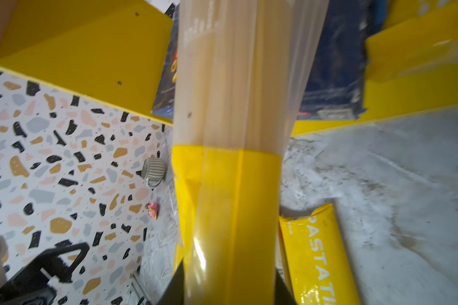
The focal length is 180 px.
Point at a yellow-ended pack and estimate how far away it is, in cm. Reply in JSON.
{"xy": [318, 265], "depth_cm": 23.0}
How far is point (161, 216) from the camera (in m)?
0.697
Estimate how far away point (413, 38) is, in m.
0.093
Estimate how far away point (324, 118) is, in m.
0.139
